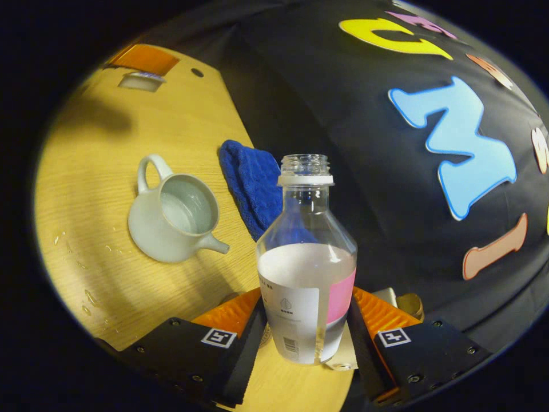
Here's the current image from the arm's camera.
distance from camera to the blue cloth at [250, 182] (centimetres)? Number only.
31.2
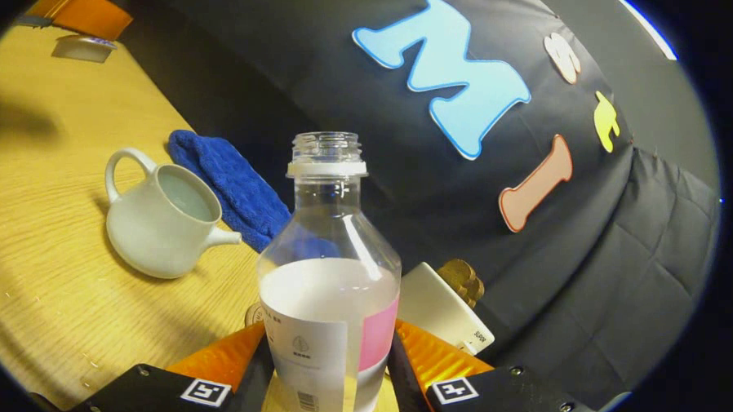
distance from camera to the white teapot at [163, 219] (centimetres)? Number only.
12.9
